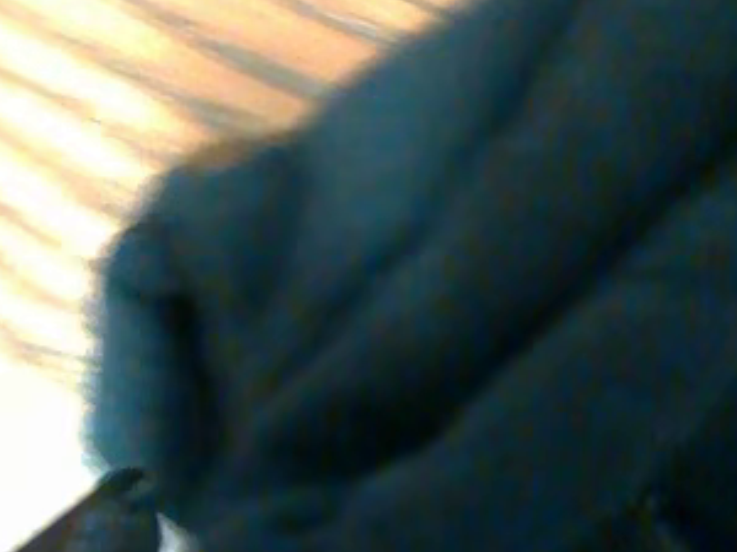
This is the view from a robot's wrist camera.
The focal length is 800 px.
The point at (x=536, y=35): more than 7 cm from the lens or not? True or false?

True.

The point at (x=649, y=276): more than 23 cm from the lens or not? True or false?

False.

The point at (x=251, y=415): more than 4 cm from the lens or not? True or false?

True.

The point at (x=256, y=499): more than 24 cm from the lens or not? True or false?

False.

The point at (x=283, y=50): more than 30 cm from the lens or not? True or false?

False.

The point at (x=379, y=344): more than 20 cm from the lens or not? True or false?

False.

